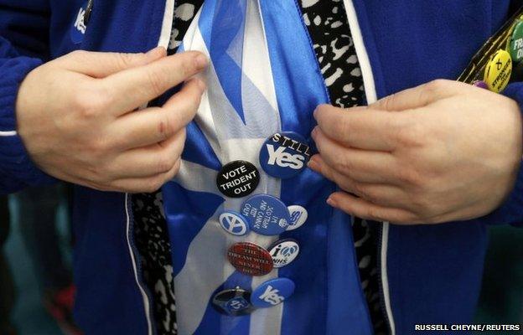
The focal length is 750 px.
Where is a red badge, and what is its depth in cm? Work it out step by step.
Pixel: (250, 259)
Opposite edges: (227, 251), (272, 267)
Apparent size = sqrt((272 - 227)^2 + (267 - 251)^2) = 48 px
Actual size: about 4.2 cm
Depth = focal length * actual size / apparent size = 750 * 4.2 / 48 = 65.6 cm
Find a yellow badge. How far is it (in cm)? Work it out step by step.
Pixel: (499, 71)
Opposite edges: (493, 91), (504, 50)
Apparent size = sqrt((504 - 493)^2 + (91 - 50)^2) = 42 px
Actual size: about 3.5 cm
Depth = focal length * actual size / apparent size = 750 * 3.5 / 42 = 62.5 cm
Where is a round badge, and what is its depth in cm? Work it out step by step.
Pixel: (284, 155)
Opposite edges: (261, 164), (308, 146)
Apparent size = sqrt((308 - 261)^2 + (164 - 146)^2) = 50 px
Actual size: about 4.1 cm
Depth = focal length * actual size / apparent size = 750 * 4.1 / 50 = 61.5 cm
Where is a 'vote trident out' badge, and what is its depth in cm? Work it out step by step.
Pixel: (238, 179)
Opposite edges: (216, 185), (259, 172)
Apparent size = sqrt((259 - 216)^2 + (185 - 172)^2) = 45 px
Actual size: about 3.7 cm
Depth = focal length * actual size / apparent size = 750 * 3.7 / 45 = 61.7 cm
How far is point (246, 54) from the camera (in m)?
0.60
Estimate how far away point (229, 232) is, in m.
0.66
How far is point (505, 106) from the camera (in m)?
0.58
